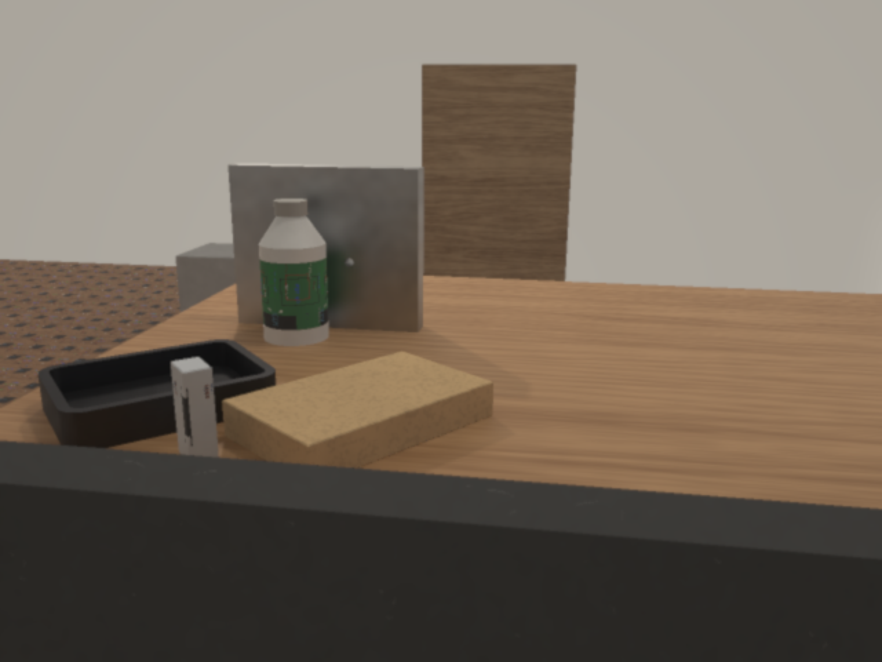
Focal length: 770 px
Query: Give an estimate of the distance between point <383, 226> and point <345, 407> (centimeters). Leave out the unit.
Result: 27.8
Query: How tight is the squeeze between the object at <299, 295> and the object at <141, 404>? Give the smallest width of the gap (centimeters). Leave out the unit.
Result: 7.7
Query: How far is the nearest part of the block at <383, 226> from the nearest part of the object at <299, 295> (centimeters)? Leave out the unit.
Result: 0.5
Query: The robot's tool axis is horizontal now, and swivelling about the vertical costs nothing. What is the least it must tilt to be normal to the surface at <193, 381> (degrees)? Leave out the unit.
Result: 0
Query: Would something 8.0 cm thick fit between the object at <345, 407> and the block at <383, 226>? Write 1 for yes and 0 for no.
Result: 1
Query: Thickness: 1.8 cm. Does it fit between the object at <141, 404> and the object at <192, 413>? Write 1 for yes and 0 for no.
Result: 1
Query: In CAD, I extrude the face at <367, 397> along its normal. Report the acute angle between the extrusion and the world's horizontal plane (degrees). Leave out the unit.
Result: 90
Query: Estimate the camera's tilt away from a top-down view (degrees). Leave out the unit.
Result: 74
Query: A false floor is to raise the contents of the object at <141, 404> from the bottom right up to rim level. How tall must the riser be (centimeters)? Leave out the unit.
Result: 2.0
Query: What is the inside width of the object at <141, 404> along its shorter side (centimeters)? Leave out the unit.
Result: 9.5
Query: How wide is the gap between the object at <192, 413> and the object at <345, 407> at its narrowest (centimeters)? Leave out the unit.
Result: 1.6
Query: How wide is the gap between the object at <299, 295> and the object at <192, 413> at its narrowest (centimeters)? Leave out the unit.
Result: 21.8
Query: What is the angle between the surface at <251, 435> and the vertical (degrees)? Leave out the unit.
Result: 0
